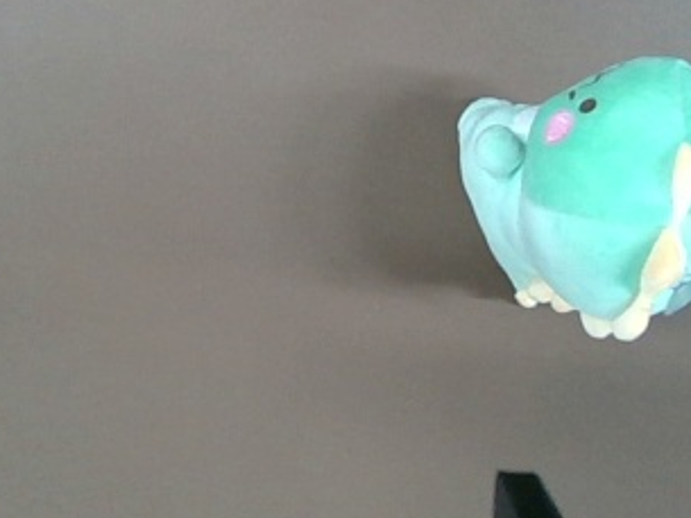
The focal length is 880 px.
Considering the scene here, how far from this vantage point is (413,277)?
0.576 meters

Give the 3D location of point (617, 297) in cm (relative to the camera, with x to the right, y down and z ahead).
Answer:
(12.3, 1.7, 40.9)

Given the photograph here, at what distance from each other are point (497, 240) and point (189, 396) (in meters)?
0.227

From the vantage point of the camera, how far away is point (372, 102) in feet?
1.796

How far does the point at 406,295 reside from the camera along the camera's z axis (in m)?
0.579

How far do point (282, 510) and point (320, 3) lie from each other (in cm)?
33.7

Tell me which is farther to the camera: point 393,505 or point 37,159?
point 393,505

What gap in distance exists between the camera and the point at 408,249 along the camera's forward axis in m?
0.572

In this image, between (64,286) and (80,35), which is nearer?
(80,35)

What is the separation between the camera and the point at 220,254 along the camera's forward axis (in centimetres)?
56.4

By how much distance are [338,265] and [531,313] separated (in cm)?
13.1

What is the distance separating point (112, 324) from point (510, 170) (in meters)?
0.276

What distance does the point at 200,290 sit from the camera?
56.9cm

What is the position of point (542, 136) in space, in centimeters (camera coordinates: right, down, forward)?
(9.3, -5.9, 41.9)

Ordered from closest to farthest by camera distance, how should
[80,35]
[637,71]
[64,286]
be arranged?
[637,71] → [80,35] → [64,286]

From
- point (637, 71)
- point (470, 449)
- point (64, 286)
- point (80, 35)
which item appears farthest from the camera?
point (470, 449)

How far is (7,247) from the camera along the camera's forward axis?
55.4 cm

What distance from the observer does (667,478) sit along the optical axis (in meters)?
0.622

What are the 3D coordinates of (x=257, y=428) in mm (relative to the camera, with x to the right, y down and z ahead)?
(-60, 112, 594)

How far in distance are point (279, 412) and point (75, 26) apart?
0.927ft

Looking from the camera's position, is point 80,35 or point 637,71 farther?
point 80,35

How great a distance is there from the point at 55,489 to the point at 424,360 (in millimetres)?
262

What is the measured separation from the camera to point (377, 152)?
0.555 m
